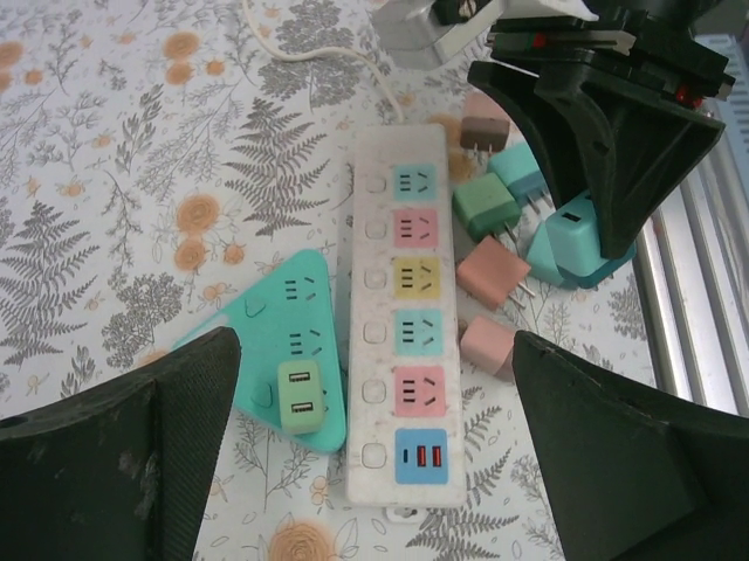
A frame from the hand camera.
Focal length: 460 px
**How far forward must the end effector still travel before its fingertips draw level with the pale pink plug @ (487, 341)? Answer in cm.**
roughly 9.0 centimeters

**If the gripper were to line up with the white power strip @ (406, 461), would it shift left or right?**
right

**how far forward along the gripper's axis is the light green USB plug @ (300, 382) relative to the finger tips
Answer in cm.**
roughly 4.8 centimeters

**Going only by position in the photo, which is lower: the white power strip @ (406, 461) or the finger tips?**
the white power strip @ (406, 461)

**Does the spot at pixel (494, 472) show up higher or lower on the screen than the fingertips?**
lower

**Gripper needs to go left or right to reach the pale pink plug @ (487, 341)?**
right

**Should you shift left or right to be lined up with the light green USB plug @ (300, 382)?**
left

